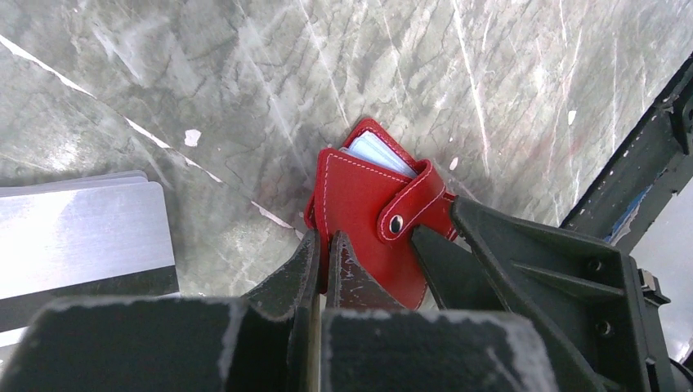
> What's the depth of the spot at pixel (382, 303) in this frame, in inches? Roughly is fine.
3 inches
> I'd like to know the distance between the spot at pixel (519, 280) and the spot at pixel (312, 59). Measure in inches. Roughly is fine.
5 inches
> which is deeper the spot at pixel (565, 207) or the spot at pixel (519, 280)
the spot at pixel (565, 207)
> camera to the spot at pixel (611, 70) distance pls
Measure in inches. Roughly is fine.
10 inches
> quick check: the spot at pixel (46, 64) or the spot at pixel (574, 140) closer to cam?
the spot at pixel (46, 64)
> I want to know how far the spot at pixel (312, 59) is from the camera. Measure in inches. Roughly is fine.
6 inches
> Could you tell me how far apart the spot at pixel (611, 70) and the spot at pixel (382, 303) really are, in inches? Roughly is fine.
11 inches
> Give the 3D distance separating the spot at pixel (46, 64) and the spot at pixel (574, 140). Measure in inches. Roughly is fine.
12 inches
